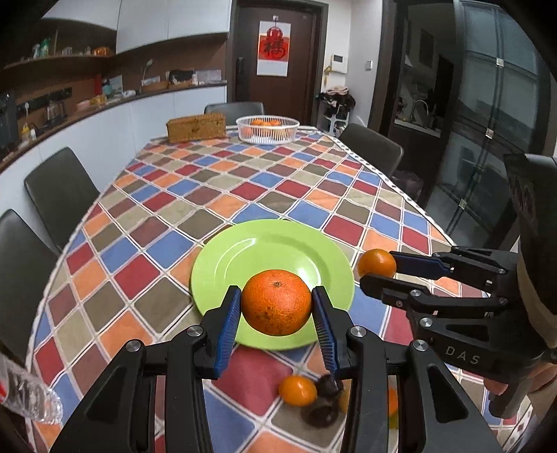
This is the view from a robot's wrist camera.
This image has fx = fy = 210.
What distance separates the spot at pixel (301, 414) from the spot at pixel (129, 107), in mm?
2148 millimetres
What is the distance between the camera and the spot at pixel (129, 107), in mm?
1274 millimetres
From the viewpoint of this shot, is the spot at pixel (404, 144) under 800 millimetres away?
no
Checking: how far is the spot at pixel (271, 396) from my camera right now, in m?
0.177 metres
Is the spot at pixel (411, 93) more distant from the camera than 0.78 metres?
yes
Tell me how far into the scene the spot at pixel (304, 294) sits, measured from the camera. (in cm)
11.4 centimetres
